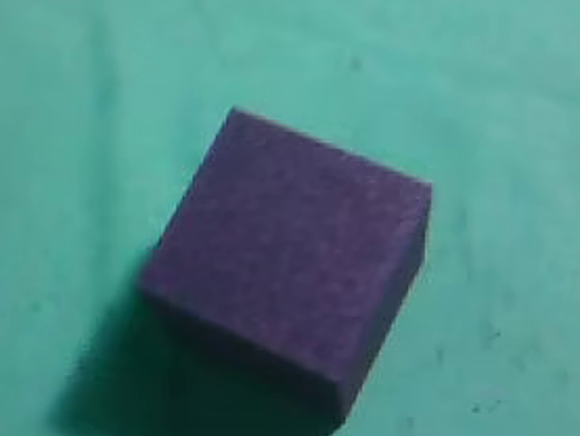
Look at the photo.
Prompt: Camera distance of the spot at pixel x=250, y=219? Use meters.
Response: 0.26 meters

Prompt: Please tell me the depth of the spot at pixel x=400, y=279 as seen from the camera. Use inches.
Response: 11 inches

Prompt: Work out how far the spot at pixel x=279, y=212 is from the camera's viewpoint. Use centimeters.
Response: 26 centimeters

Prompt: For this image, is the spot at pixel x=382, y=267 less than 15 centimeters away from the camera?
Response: no

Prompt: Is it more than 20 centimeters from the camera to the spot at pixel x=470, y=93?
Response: yes

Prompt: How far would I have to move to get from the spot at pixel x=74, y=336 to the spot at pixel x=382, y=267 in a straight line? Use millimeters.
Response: 104 millimeters

